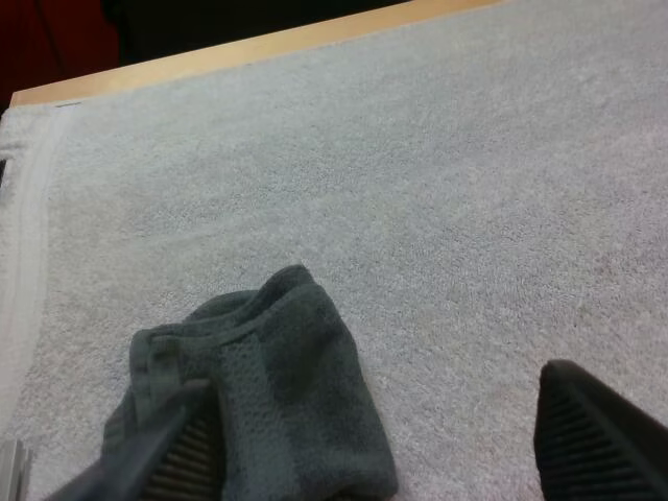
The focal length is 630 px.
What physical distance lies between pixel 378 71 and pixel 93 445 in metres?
0.34

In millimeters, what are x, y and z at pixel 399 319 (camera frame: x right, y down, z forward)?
(26, 30, 332)

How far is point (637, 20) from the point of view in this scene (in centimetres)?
50.3

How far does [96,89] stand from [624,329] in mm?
437

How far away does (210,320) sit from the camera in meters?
0.32

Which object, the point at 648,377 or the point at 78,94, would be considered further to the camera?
the point at 78,94

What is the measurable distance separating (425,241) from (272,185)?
4.39 inches

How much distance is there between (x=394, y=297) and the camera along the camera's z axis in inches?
13.45

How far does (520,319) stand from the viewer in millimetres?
325

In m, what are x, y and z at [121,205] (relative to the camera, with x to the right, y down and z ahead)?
(-0.148, -0.037, 0.414)

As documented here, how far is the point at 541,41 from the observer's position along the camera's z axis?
0.50m

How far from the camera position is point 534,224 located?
37.0 centimetres

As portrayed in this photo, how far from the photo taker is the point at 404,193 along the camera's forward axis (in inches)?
15.67

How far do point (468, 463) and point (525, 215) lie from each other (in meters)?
0.16

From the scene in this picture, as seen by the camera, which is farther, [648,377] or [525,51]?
[525,51]

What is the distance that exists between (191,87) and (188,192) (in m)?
0.13

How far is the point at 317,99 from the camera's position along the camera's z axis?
0.48 m

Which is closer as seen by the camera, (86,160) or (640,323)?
(640,323)

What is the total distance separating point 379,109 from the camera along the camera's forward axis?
18.21 inches

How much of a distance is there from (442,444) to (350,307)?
0.294ft

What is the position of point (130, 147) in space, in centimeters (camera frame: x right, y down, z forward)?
(-15.6, -8.2, 45.7)
